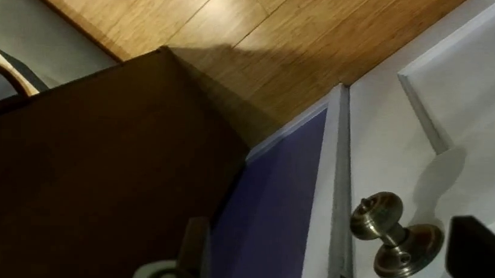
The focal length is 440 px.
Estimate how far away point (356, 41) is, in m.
1.125
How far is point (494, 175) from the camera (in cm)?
40.2
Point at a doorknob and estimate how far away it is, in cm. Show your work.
Location: (407, 252)
Edge pixels: (355, 210), (426, 265)
Span in the image = sqrt((426 - 355)^2 + (265 - 210)^2) = 90 px
Real span: about 7.4 cm
Depth = focal length * real span / span in the image = 440 * 7.4 / 90 = 36.2 cm
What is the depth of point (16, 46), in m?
1.227
